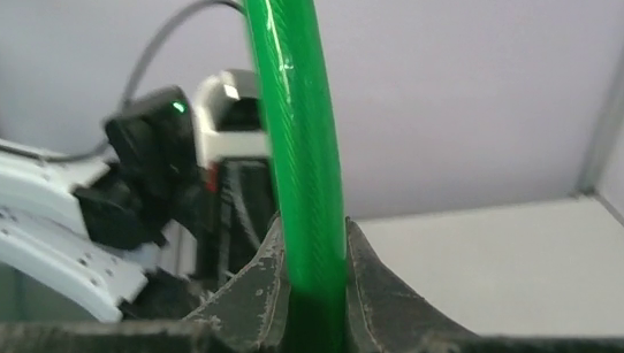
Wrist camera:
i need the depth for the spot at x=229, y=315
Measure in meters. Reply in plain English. Around 0.080 meters.
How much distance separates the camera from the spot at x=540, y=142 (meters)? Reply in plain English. The spot at x=540, y=142 sits about 0.913 meters away.
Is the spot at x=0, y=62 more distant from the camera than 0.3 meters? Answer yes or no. yes
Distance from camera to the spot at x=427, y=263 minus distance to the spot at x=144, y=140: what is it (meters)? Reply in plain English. Something like 0.397 meters.
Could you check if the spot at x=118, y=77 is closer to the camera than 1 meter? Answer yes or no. yes
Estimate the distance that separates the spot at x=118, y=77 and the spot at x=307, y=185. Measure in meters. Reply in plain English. Roughly 0.711 meters.
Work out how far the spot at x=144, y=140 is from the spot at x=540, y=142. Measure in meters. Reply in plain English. 0.771 meters
